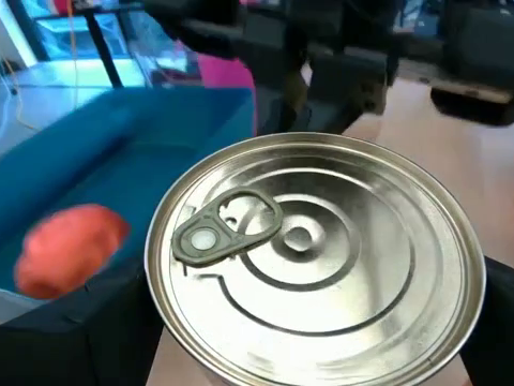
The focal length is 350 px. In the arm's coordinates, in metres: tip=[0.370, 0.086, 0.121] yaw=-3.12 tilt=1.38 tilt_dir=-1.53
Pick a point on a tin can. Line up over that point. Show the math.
Tin can: pixel (315, 257)
Spot straight below the gripper: (291, 257)
Offset right in the picture ≈ 0.005 m
Offset up in the picture ≈ -0.022 m
Picture right, in the arm's axes = (cos(yaw), sin(yaw)) = (cos(-3.12), sin(-3.12)) = (-1.000, -0.022)
Picture up, in the arm's axes = (-sin(yaw), cos(yaw)) = (0.022, -1.000)
Move = offset right · picture right + offset up · picture up = 0.005 · (-1.000, -0.022) + (-0.022) · (0.022, -1.000) = (-0.005, 0.022) m
New position = tip + move = (0.370, 0.086) + (-0.005, 0.022) = (0.365, 0.108) m
Length of the move = √((-0.005)² + 0.022²) = 0.023 m
Lined up before the move (within 0.02 m)? 0.023 ≥ 0.02, so no
